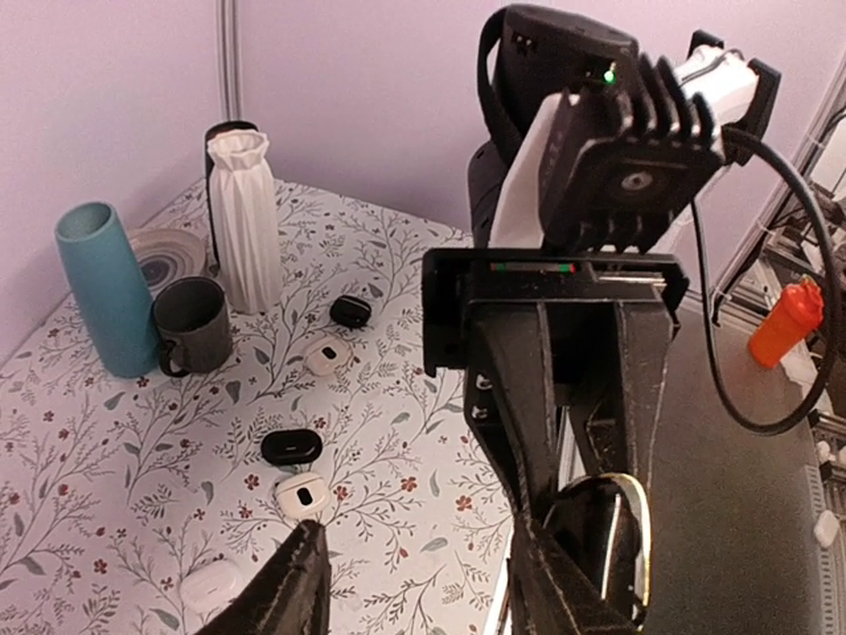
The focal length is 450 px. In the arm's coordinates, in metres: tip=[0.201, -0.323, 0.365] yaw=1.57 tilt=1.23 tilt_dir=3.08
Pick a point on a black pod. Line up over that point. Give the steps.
Black pod: at (283, 446)
Spot straight below the gripper: below the image
Offset right in the image ~ -0.093 m
Offset up in the image ~ 0.186 m
Image right, in the arm's axes = (cos(yaw), sin(yaw)) = (cos(1.57), sin(1.57)) = (0.001, 1.000)
Image up, in the arm's axes = (-sin(yaw), cos(yaw)) = (-1.000, 0.001)
Move = offset right * image right + offset up * image up = -0.093 * (0.001, 1.000) + 0.186 * (-1.000, 0.001) = (-0.186, -0.093) m
Goal = tip + move = (0.201, -0.323) + (-0.186, -0.093) = (0.015, -0.416) m
Distance to move = sqrt((-0.186)**2 + (-0.093)**2) = 0.208 m
Lined up to begin with (within 0.02 m)? 0.208 >= 0.02, so no
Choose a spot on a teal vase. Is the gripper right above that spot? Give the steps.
Teal vase: at (110, 290)
Spot straight below the gripper: below the image
Offset right in the image ~ -0.294 m
Offset up in the image ~ 0.265 m
Image right, in the arm's axes = (cos(yaw), sin(yaw)) = (cos(1.57), sin(1.57)) = (0.001, 1.000)
Image up, in the arm's axes = (-sin(yaw), cos(yaw)) = (-1.000, 0.001)
Move = offset right * image right + offset up * image up = -0.294 * (0.001, 1.000) + 0.265 * (-1.000, 0.001) = (-0.265, -0.294) m
Goal = tip + move = (0.201, -0.323) + (-0.265, -0.294) = (-0.064, -0.617) m
Distance to move = sqrt((-0.265)**2 + (-0.294)**2) = 0.396 m
Lined up (within 0.02 m)? 0.396 >= 0.02, so no
